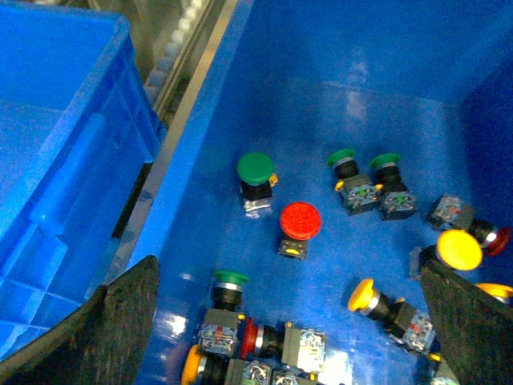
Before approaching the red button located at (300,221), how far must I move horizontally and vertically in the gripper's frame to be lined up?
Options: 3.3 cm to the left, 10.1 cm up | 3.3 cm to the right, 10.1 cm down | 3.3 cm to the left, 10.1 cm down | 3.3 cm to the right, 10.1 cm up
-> 3.3 cm to the right, 10.1 cm down
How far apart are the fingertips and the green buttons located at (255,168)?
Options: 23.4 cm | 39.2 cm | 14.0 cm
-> 23.4 cm
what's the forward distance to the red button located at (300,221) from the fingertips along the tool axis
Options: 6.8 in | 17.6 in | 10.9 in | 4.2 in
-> 6.8 in
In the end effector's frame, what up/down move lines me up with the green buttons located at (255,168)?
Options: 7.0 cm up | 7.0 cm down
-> 7.0 cm down
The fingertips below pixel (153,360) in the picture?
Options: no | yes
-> no
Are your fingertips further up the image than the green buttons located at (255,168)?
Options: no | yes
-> no
